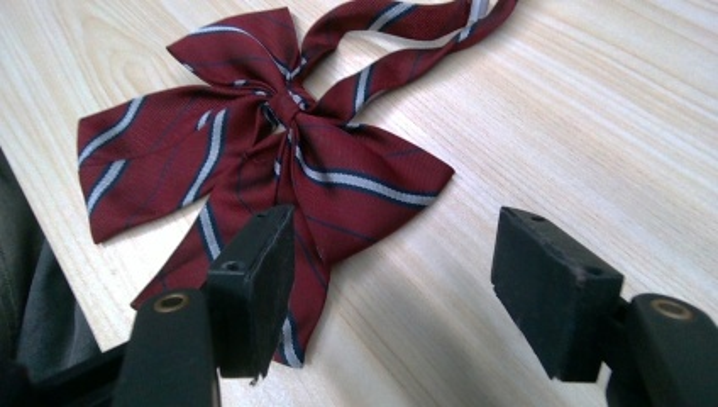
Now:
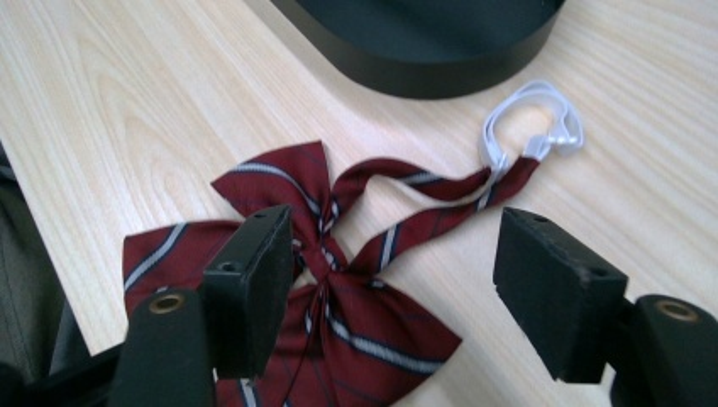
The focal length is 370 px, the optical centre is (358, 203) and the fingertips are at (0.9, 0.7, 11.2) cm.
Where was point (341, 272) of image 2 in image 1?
[310, 111]
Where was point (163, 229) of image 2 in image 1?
[120, 106]
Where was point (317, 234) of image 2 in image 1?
[283, 81]
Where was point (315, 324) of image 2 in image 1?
[285, 168]
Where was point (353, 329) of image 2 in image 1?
[327, 165]
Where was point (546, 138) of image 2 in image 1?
out of view
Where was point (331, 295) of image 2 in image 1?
[300, 136]
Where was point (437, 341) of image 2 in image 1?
[426, 175]
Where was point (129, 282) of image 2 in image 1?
[83, 155]
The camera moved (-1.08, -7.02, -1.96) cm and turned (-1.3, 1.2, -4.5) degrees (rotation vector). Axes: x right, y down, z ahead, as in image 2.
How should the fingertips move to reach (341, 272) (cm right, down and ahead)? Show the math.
Same point in image 1: (310, 111)
Lens distortion: small
With the camera's turn undone = (310, 111) rotated by (1.3, -1.2, 4.5) degrees = (310, 98)
Disparity in y = 98 - 272 = -174 px
Pixels from centre = 98 - 203 = -105 px
Depth = (focal length · move down - pixels from centre · move ahead) / disparity = (370 · (-7.02) - (-105) · (-1.96)) / (-174) = (-2597.4 - 205.8) / (-174) = -2803.2 / (-174) = 16.1 cm
Right of the camera = (x - centre x) · depth / focal length = (341 - 358) · 16.1 / 370 = -0.7 cm
Down from the camera = (y - centre y) · depth / focal length = (272 - 203) · 16.1 / 370 = 3.0 cm
Offset = (right, down, depth) - fingertips = (-0.7, 3.0, 16.1) - (0.9, 0.7, 11.2) = (-1.6, 2.3, 4.9) cm
Would the fingertips close on that exact spot? no
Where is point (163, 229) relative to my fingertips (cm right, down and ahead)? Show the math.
Same point in image 1: (120, 106)
Lens distortion: small
With the camera's turn undone = (120, 106) rotated by (1.3, -1.2, 4.5) degrees = (116, 76)
Disparity in y = 76 - 229 = -153 px
Pixels from centre = 76 - 203 = -127 px
Depth = (focal length · move down - pixels from centre · move ahead) / disparity = (370 · (-7.02) - (-127) · (-1.96)) / (-153) = (-2597.4 - 248.92) / (-153) = -2846.32 / (-153) = 18.6 cm
Right of the camera = (x - centre x) · depth / focal length = (163 - 358) · 18.6 / 370 = -9.8 cm
Down from the camera = (y - centre y) · depth / focal length = (229 - 203) · 18.6 / 370 = 1.3 cm
Offset = (right, down, depth) - fingertips = (-9.8, 1.3, 18.6) - (0.9, 0.7, 11.2) = (-10.7, 0.6, 7.4) cm
Would the fingertips close on that exact spot? no
